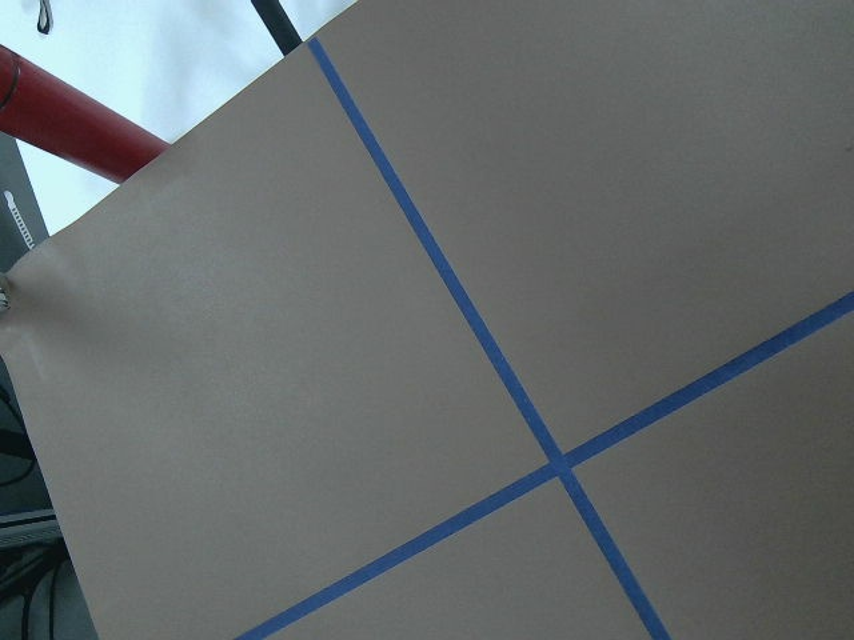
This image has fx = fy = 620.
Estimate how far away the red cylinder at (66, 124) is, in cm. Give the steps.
Actual size: about 5.9 cm
Edges: (50, 153), (84, 95)
Size in pixels = sqrt((84 - 50)^2 + (153 - 95)^2) = 67 px
Depth = focal length * actual size / size in pixels = 620 * 5.9 / 67 = 54.6 cm
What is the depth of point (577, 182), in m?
0.44
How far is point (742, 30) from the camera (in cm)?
41.7
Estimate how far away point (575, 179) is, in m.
0.44
